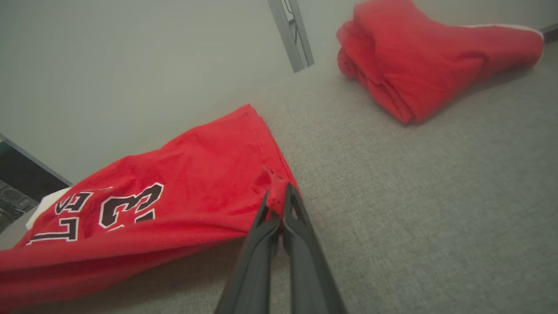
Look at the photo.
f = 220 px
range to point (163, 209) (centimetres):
20.5
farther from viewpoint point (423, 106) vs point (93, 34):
point (93, 34)
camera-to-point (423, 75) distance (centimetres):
16.5
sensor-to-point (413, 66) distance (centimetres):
16.7
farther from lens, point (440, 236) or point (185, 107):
point (185, 107)
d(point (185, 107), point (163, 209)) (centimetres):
57.5
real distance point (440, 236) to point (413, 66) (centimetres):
13.0
